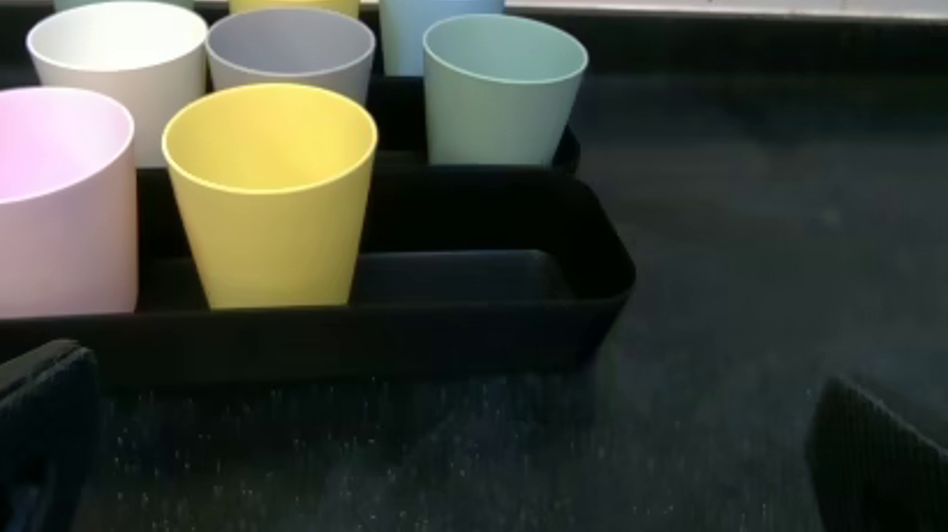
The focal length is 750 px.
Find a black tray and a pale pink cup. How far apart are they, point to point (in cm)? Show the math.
Black tray: at (495, 276), depth ~ 33.6 cm
Pale pink cup: at (12, 163), depth ~ 27.5 cm
Difference across the image ~ 19.1 cm
Depth difference = 33.6 - 27.5 = 6.1 cm
Total distance = sqrt(difference across the image**2 + depth difference**2) = sqrt(19.1**2 + 6.1**2) = 20.1 cm
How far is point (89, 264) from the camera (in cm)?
25.4
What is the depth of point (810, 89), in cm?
53.6
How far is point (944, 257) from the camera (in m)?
0.377
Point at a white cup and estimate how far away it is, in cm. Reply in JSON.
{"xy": [116, 47], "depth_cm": 35.7}
